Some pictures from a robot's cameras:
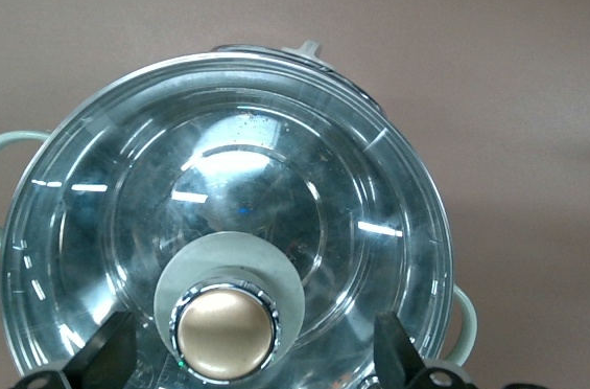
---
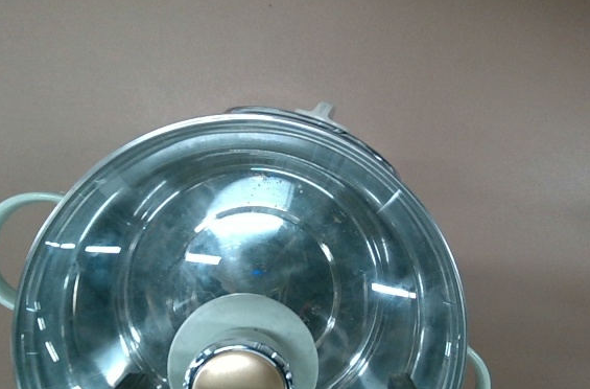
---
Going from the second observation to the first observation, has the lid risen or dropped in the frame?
risen
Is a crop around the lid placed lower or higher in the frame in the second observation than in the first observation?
lower
